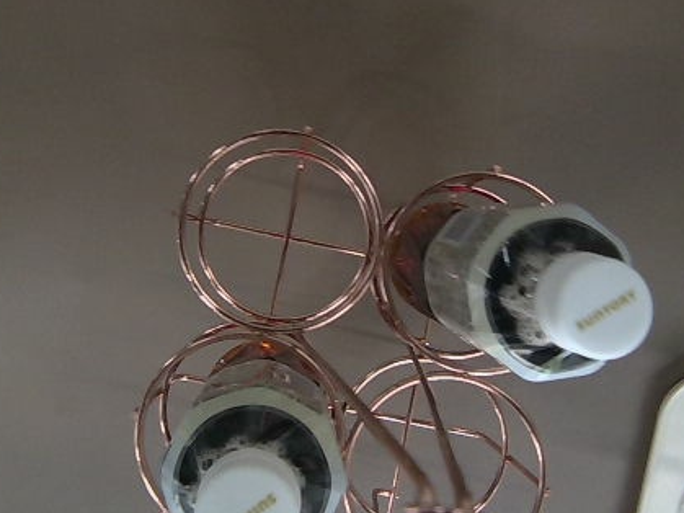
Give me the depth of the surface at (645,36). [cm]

Estimated at 42.5 centimetres.

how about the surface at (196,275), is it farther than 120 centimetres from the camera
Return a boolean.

false

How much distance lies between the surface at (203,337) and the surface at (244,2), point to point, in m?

Roughly 0.209 metres in a straight line.

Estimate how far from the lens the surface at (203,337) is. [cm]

49.1 centimetres or so.

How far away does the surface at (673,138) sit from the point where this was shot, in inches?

Approximately 17.1 inches.

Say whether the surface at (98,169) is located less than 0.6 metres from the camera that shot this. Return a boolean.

true

